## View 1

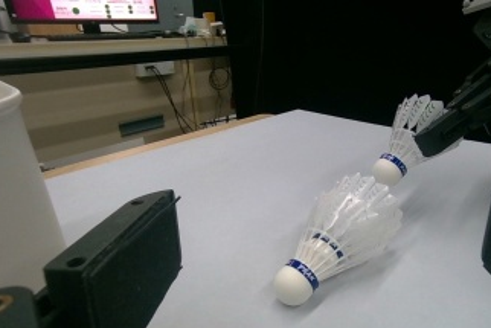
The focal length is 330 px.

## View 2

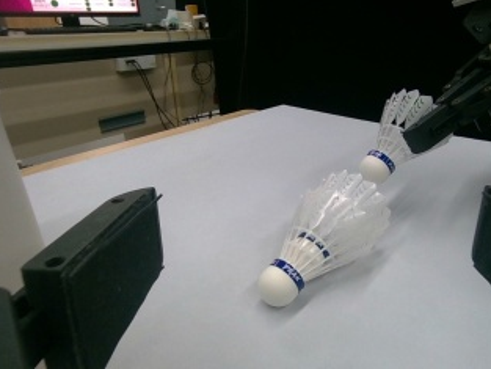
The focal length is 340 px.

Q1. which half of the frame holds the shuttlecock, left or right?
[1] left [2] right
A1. 2

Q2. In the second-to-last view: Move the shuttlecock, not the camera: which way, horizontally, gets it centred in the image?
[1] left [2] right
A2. 1

